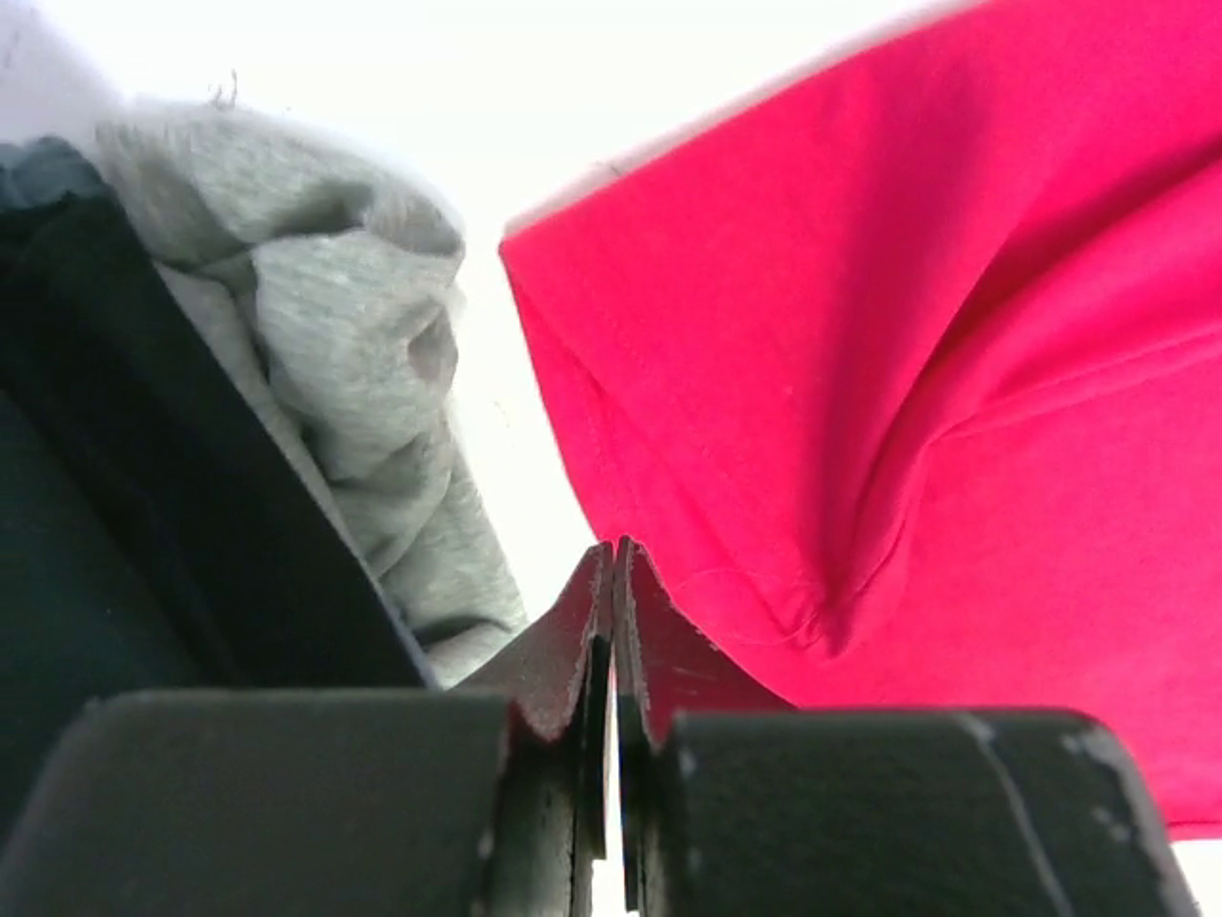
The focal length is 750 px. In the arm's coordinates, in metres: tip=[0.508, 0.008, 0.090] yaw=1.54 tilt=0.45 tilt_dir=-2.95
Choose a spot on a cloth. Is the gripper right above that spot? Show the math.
Cloth: at (875, 352)
Where the gripper would land: (642, 424)
Gap right in the picture: about 0.060 m
Gap up in the picture: about 0.024 m
Picture right, in the arm's axes = (cos(yaw), sin(yaw)) = (cos(1.54), sin(1.54)) = (0.031, 1.000)
Picture up, in the arm's axes = (-sin(yaw), cos(yaw)) = (-1.000, 0.031)
Move = gap right * picture right + gap up * picture up = 0.060 * (0.031, 1.000) + 0.024 * (-1.000, 0.031) = (-0.022, 0.061) m
Goal = tip + move = (0.508, 0.008) + (-0.022, 0.061) = (0.486, 0.069) m
Distance to move = sqrt((-0.022)^2 + 0.061^2) = 0.065 m
Lined up (within 0.02 m)? 0.065 >= 0.02, so no
